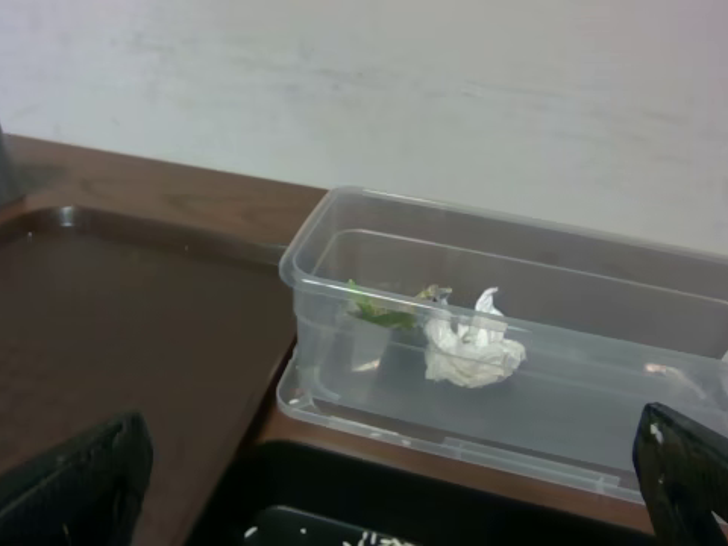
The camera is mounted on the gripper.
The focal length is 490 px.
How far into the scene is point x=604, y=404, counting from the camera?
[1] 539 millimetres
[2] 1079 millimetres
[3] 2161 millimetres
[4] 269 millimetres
[4] 269 millimetres
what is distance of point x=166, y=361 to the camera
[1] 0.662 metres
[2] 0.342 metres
[2] 0.342 metres
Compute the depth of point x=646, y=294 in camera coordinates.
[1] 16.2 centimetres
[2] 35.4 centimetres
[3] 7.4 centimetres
[2] 35.4 centimetres
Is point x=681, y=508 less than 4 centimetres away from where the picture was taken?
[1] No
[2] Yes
[1] No
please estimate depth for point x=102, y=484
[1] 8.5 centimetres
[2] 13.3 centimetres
[1] 8.5 centimetres
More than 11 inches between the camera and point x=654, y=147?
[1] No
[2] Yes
[2] Yes
